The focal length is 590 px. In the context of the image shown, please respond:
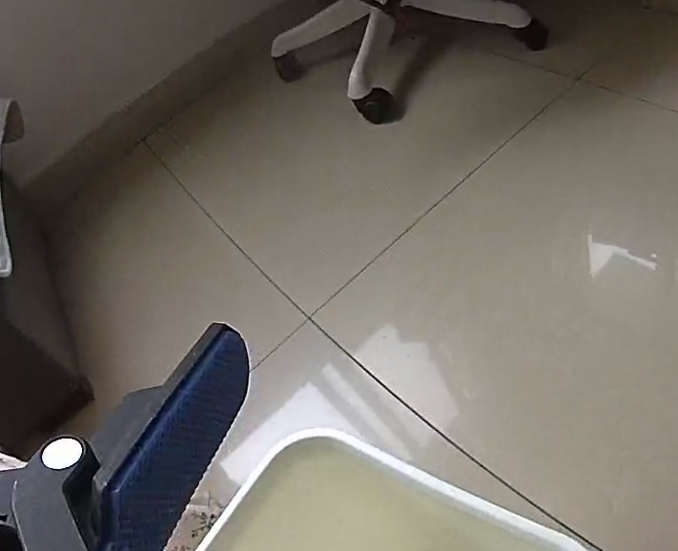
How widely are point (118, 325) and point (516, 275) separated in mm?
623

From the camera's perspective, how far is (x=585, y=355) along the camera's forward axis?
0.603m

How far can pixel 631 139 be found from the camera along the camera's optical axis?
2.493 feet

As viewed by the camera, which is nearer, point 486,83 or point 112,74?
point 486,83

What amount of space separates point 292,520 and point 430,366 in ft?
1.113

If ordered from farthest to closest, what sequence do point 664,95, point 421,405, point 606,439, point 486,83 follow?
1. point 486,83
2. point 664,95
3. point 421,405
4. point 606,439

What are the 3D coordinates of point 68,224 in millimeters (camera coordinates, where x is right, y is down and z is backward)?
(-596, -83, -1186)

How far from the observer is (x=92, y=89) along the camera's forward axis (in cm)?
118.2

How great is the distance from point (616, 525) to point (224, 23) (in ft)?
4.135

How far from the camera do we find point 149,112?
127.5cm

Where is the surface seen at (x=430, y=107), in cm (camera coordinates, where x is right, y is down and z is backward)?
(15.4, -28.9, -97.5)

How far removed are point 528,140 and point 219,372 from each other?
824 millimetres

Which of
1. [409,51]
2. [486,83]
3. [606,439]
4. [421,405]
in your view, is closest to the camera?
[606,439]

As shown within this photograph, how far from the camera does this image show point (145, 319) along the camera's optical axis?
902 millimetres

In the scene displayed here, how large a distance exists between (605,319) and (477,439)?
0.653ft

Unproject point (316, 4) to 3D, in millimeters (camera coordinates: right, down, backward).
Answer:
(-78, -647, -1329)

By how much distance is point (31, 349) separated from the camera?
2.374 ft

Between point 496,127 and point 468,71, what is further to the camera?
point 468,71

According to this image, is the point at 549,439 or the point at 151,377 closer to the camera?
the point at 549,439

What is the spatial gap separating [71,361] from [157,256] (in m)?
0.256

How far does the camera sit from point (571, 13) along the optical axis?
3.339 feet

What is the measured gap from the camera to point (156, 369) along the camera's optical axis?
829mm

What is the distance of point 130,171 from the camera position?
4.022ft
